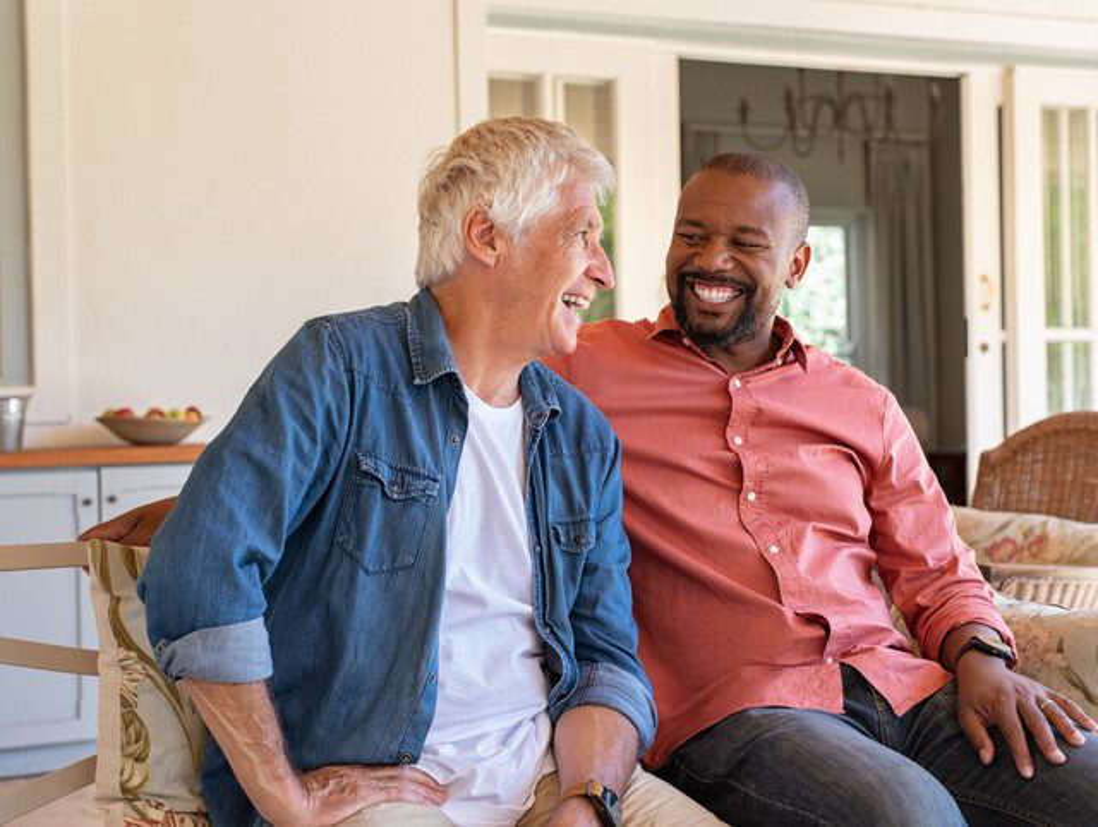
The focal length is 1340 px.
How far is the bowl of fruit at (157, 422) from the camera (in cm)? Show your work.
Endpoints: (96, 420), (205, 418)
Actual span ≈ 30.6 cm
Span in pixels = sqrt((205 - 96)^2 + (420 - 418)^2) = 109 px
Depth = focal length * actual span / span in pixels = 1340 * 30.6 / 109 = 376.2 cm
